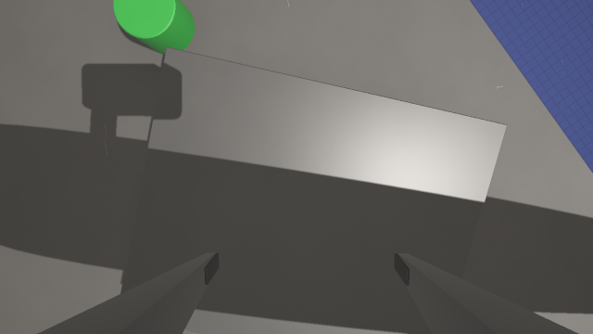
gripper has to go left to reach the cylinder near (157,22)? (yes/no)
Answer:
yes
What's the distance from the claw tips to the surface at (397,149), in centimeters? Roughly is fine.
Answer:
10 centimeters away.
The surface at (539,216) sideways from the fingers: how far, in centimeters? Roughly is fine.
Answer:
Roughly 21 centimeters right for the surface at (539,216).
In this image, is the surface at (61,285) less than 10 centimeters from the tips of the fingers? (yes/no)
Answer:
no
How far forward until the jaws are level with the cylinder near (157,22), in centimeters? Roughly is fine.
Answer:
Close to 7 centimeters.
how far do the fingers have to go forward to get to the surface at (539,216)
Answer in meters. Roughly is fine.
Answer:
0.10 meters or so.
